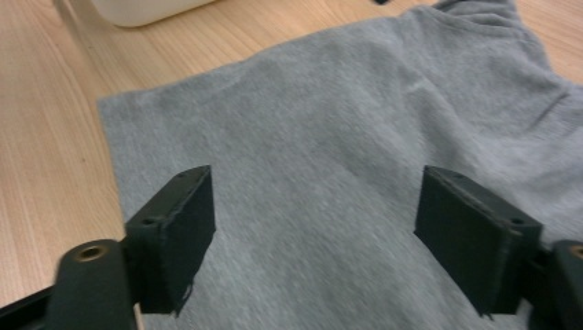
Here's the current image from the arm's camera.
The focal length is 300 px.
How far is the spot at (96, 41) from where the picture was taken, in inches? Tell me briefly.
The spot at (96, 41) has a depth from the camera of 10 inches.

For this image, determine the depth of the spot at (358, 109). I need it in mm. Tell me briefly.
From the lens, the spot at (358, 109) is about 191 millimetres away.

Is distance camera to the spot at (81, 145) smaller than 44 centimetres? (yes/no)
Yes.

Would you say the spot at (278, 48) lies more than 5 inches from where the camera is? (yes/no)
Yes.

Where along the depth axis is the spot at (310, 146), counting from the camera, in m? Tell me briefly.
In camera coordinates, the spot at (310, 146) has a depth of 0.20 metres.

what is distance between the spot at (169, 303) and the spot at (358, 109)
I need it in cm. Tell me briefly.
distance from the spot at (169, 303) to the spot at (358, 109) is roughly 16 centimetres

